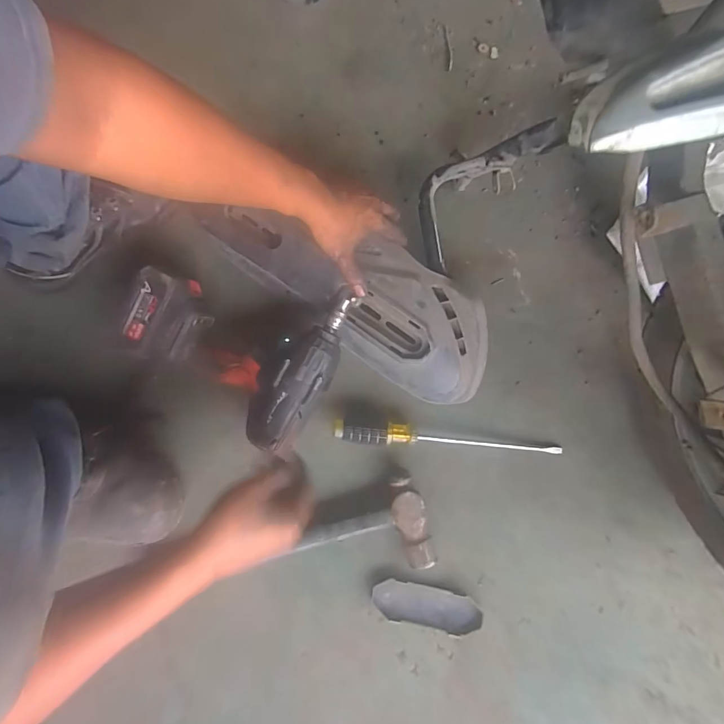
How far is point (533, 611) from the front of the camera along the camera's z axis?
1.740 ft

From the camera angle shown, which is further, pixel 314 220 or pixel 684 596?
pixel 684 596

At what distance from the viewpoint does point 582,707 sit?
0.517 metres

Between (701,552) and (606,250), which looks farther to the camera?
(606,250)

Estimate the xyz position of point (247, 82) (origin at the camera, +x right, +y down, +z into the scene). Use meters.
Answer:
(-0.184, -0.450, 0.653)

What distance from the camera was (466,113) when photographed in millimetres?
651

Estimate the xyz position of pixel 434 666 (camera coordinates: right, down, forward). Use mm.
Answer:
(83, 352, 515)

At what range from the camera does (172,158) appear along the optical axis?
315 mm

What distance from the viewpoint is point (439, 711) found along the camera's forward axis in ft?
1.672

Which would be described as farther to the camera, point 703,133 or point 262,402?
point 262,402

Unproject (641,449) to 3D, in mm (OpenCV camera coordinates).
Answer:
(354, 109, 552)

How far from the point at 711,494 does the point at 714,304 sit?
0.271 m

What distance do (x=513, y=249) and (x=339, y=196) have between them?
282 mm

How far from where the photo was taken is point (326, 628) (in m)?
0.521

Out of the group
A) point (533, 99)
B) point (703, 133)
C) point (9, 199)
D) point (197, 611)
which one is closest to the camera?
point (703, 133)

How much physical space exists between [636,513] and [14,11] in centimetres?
71.8

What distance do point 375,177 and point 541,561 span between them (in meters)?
0.575

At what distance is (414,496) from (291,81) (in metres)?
0.651

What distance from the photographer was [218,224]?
0.552 meters

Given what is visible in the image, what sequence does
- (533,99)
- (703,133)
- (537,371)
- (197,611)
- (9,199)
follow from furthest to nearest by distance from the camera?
(533,99) > (537,371) > (197,611) > (9,199) > (703,133)

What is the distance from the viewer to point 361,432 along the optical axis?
20.79 inches

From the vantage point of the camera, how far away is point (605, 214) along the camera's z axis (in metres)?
0.617

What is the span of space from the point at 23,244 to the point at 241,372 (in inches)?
11.31
